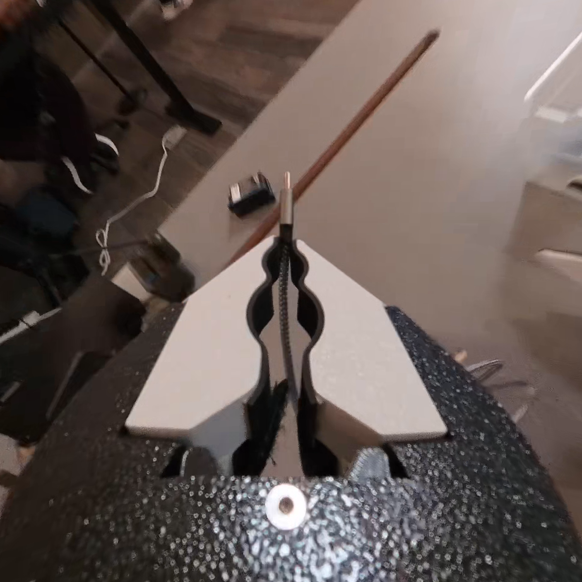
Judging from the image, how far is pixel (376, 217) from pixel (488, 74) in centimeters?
About 21.4 centimeters.
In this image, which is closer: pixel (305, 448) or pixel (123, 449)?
Pixel (123, 449).
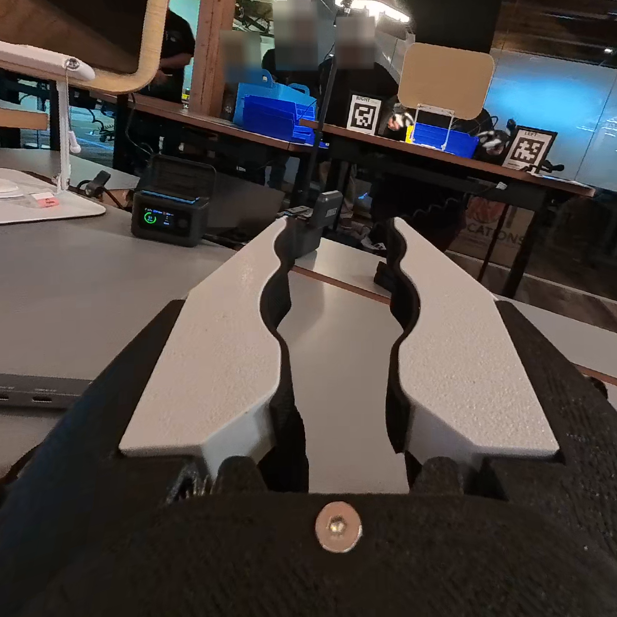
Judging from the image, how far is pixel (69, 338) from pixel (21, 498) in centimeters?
About 23.5 centimeters.
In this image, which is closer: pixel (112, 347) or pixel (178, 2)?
Pixel (112, 347).
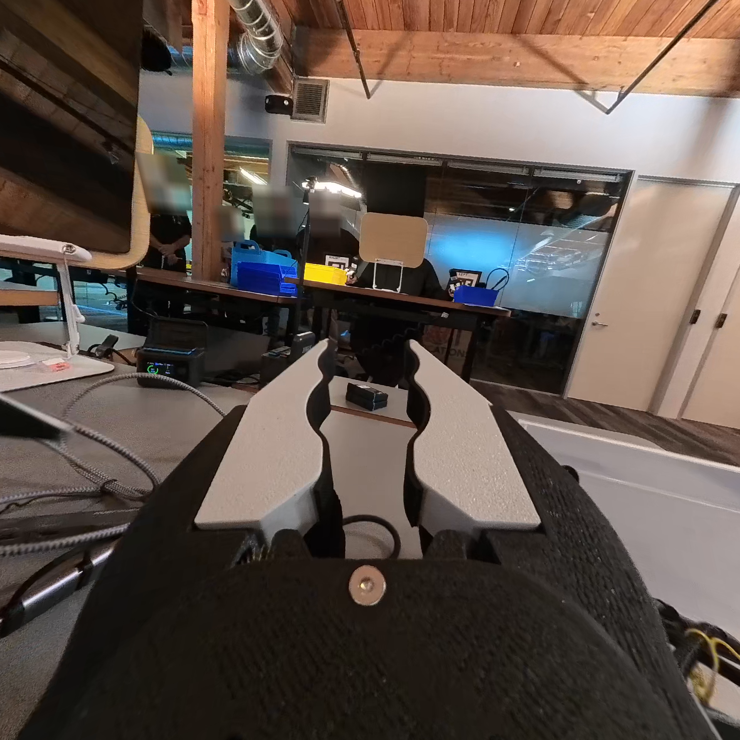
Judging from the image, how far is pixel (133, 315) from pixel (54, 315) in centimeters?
About 96.3 centimeters.
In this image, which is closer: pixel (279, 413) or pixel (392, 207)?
Pixel (279, 413).
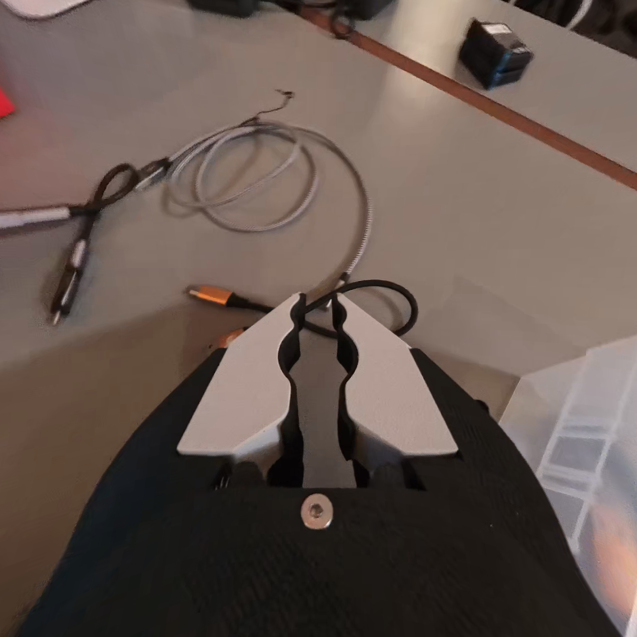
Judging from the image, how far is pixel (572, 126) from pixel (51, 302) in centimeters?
About 45.2 centimeters.
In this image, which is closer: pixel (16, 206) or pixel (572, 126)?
Pixel (16, 206).
